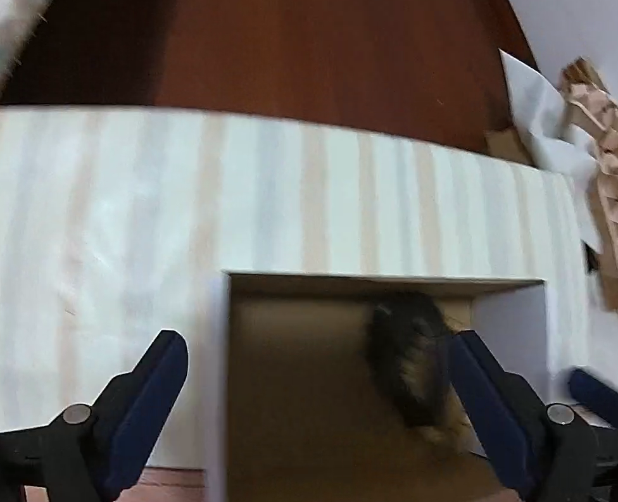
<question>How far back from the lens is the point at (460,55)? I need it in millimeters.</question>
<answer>917 mm</answer>
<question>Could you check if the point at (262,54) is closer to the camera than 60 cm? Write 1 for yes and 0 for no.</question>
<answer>0</answer>
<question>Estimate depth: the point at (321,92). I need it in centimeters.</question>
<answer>77.4 cm</answer>
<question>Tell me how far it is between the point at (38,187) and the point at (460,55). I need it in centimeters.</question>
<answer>105.6 cm</answer>
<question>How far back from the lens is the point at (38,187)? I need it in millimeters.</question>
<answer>194 mm</answer>
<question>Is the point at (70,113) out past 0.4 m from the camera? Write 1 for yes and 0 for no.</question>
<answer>0</answer>
